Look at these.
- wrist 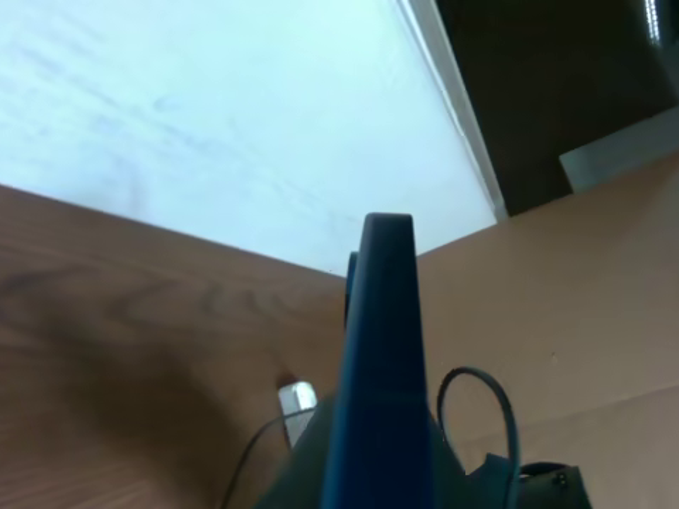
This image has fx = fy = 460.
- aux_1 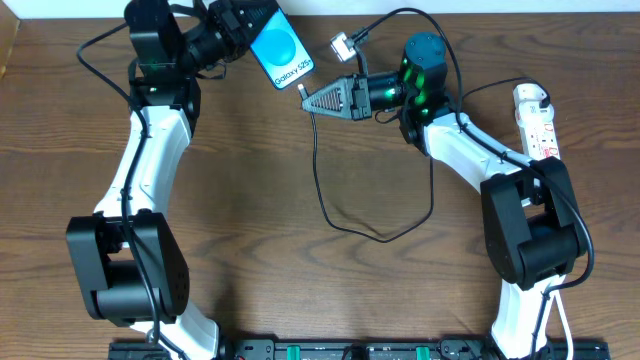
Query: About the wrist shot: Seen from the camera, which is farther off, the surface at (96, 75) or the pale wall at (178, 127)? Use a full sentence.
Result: Of the surface at (96, 75) and the pale wall at (178, 127), the one sitting further away is the pale wall at (178, 127).
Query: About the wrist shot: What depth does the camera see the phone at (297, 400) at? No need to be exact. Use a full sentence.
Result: The camera's distance to the phone at (297, 400) comes out to 65 cm.
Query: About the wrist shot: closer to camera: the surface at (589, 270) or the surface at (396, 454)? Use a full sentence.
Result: Between the surface at (589, 270) and the surface at (396, 454), the lens is nearest to the surface at (396, 454).
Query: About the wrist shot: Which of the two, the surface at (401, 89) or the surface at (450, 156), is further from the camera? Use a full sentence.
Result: Given the surface at (401, 89) and the surface at (450, 156), the farther one from the lens is the surface at (450, 156).
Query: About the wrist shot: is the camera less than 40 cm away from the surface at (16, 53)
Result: yes
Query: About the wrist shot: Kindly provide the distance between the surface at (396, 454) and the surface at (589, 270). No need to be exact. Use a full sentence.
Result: Going straight from the surface at (396, 454) to the surface at (589, 270) covers 94 cm.
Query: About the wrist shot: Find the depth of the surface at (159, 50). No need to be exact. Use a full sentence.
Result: The surface at (159, 50) appears at a camera distance of 32 cm.
